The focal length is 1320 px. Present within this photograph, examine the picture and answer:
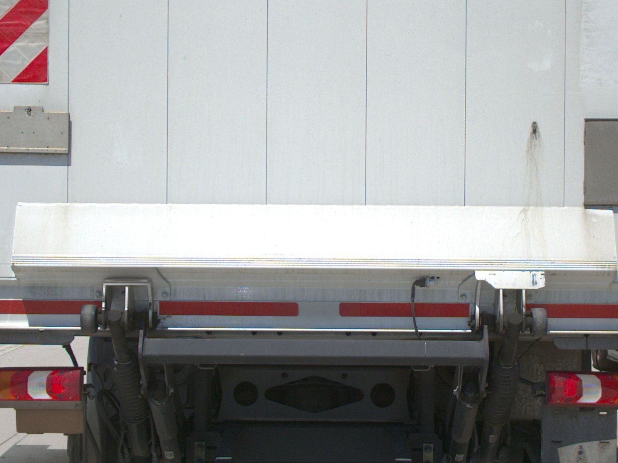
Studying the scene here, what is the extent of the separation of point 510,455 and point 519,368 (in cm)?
72

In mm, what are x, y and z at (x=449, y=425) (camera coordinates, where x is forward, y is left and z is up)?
(5238, -556, -763)

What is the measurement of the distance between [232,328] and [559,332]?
3.77 ft

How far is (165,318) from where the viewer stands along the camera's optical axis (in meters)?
4.72

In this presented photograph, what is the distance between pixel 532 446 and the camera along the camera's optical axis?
499cm

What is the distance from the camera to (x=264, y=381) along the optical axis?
16.7 feet

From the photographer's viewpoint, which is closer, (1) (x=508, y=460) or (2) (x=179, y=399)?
(1) (x=508, y=460)

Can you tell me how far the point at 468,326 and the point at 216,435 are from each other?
118 cm

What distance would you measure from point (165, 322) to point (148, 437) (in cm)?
50

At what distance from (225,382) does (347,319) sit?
2.67ft

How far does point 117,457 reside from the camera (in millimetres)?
5239

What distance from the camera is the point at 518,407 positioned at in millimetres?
5856

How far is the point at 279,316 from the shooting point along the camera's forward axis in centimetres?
465

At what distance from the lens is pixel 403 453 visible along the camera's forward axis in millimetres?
5046

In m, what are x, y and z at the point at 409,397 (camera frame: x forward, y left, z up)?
(6.27, -0.48, -0.78)

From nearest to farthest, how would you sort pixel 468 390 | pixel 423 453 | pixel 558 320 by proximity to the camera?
pixel 558 320 < pixel 423 453 < pixel 468 390

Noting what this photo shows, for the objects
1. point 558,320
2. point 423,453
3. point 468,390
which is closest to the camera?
point 558,320

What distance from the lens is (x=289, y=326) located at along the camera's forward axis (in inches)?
183

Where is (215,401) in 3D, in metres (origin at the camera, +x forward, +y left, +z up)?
(5.10, 0.36, -0.65)

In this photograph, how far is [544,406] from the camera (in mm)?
5755

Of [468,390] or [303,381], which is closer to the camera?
[303,381]

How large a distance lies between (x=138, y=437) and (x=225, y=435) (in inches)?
17.0

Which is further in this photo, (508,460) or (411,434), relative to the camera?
(411,434)
